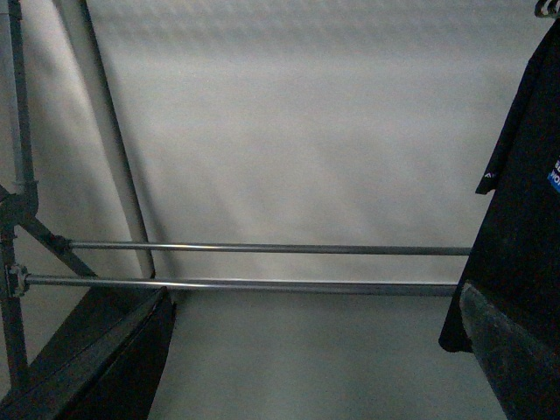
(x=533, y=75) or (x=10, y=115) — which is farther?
(x=10, y=115)

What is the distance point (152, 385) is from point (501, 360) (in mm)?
85

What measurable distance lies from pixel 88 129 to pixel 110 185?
0.212 m

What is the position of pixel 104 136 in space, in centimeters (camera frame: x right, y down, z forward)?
(-59.3, -26.4, 116.9)

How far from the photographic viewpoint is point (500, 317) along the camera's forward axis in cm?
8.2

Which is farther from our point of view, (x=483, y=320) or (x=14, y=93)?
(x=14, y=93)

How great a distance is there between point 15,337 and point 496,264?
1277 millimetres

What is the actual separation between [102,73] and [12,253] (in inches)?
23.94

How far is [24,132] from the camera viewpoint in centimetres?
90.1

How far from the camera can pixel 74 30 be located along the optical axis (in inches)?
39.65

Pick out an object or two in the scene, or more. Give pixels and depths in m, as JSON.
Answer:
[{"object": "T-shirt", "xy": [525, 192], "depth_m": 0.628}]

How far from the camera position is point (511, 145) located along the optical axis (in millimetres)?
631

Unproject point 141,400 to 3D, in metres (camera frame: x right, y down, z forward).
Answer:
(-0.033, 0.044, 0.082)

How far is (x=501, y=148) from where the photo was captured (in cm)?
63.7

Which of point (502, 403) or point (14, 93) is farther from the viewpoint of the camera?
point (14, 93)

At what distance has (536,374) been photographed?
0.073 metres

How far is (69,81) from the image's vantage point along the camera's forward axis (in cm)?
105.8

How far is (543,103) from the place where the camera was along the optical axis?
22.33 inches
